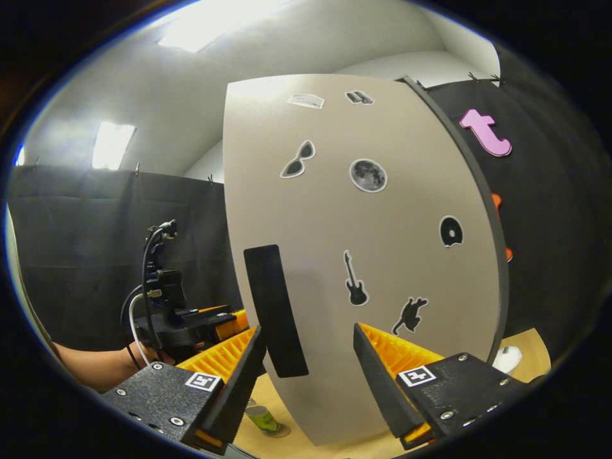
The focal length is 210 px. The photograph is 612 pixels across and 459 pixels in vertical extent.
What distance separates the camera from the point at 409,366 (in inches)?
2.99

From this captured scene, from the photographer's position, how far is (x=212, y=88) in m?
1.11

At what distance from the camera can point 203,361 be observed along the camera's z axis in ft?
0.28

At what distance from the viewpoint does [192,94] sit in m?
1.06

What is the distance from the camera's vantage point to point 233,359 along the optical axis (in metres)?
0.09
